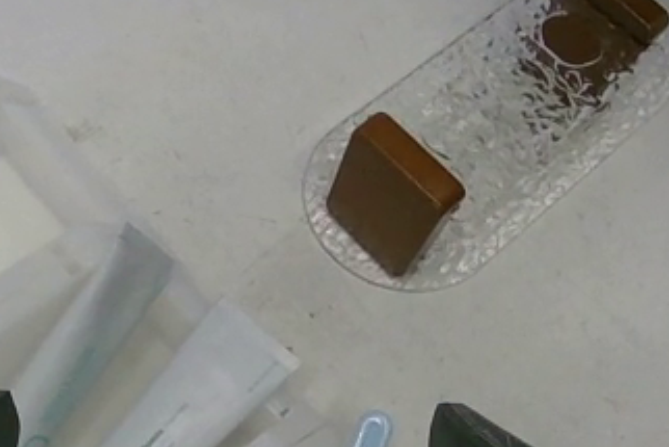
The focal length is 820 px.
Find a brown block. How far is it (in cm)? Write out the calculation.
Pixel: (399, 188)
Opposite edges: (346, 149), (431, 235)
Size in pixels = sqrt((431 - 346)**2 + (235 - 149)**2) = 121 px
True size ~ 5.9 cm
Depth = focal length * true size / size in pixels = 820 * 5.9 / 121 = 40.0 cm
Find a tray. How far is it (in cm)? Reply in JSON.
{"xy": [512, 127], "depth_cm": 49.3}
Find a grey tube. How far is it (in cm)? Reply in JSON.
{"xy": [96, 335], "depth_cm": 35.5}
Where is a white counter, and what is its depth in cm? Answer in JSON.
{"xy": [208, 3], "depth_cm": 50.7}
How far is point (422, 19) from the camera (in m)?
0.521
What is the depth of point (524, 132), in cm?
49.3
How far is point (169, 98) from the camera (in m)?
0.478
